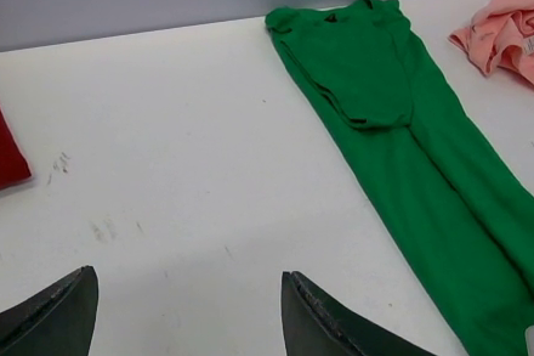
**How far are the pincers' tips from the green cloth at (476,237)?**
It's 17.6 inches.

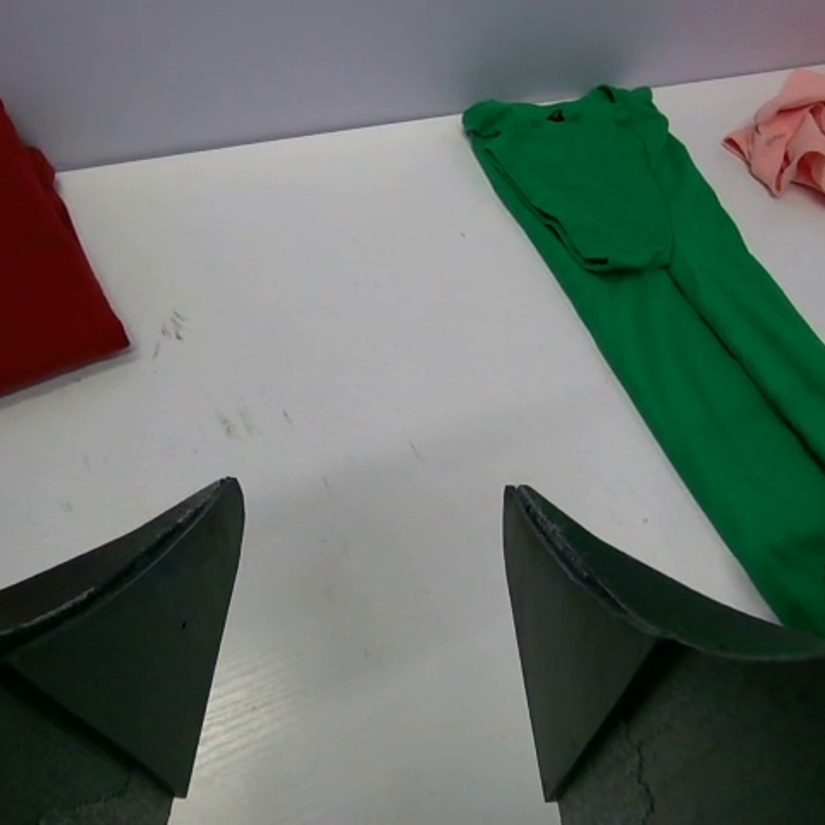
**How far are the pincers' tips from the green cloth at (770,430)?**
It's 17.4 inches.

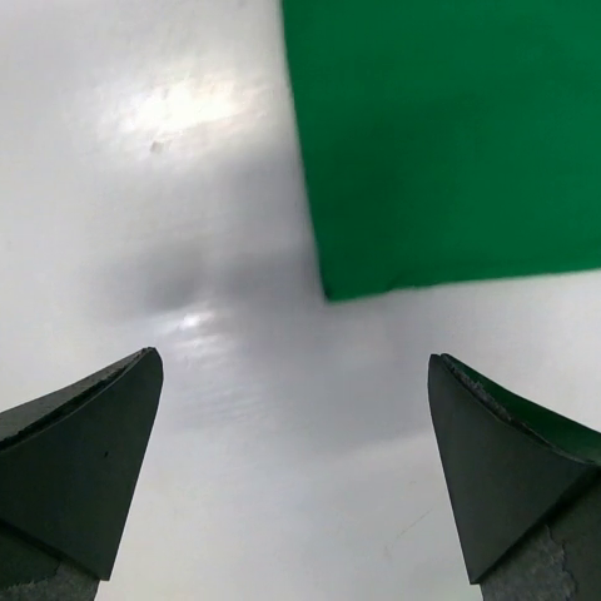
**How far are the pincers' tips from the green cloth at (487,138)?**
It's 5.1 inches.

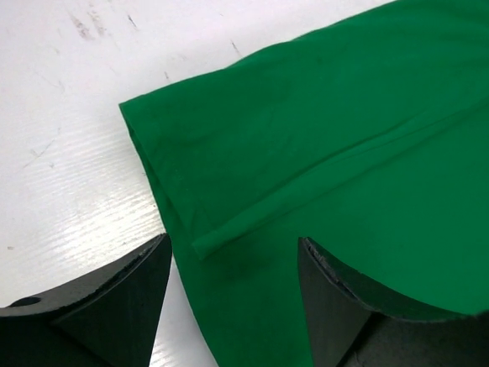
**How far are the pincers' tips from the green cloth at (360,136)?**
It's 7.3 inches.

